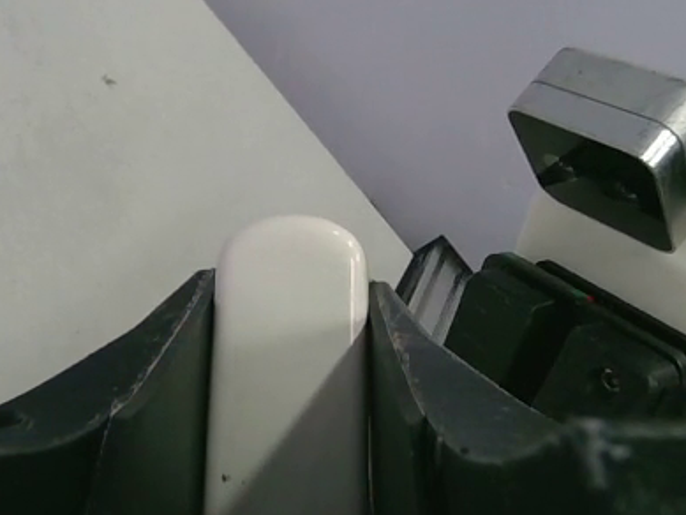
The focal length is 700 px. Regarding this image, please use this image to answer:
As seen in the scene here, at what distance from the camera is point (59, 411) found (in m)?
0.077

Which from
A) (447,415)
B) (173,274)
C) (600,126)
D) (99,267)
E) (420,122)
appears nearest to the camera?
(447,415)

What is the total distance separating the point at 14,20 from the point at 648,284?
1.621ft

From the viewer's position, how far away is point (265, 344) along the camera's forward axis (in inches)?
4.67

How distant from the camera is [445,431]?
71mm

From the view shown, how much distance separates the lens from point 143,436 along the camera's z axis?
8.3 cm

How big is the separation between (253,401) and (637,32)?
601mm

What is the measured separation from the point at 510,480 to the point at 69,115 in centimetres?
51.9

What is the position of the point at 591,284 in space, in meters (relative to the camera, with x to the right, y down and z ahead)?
(0.066, 0.007, 0.188)

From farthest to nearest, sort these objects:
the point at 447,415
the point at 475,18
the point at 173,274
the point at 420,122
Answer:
the point at 420,122
the point at 475,18
the point at 173,274
the point at 447,415

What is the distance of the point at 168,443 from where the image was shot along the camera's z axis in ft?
0.320

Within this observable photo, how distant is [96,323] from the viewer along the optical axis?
45.1 centimetres

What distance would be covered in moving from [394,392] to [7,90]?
1.553ft

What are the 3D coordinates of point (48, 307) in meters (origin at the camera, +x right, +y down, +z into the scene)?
(-0.186, 0.032, 0.432)

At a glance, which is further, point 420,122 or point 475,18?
point 420,122

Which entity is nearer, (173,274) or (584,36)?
(173,274)

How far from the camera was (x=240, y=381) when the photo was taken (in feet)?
0.387

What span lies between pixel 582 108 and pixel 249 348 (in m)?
0.094

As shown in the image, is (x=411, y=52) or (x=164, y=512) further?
(x=411, y=52)

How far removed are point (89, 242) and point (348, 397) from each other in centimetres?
39.6

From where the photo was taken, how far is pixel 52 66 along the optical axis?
50.8cm

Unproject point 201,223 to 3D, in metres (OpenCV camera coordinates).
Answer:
(-0.113, -0.028, 0.553)

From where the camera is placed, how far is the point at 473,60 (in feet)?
2.182
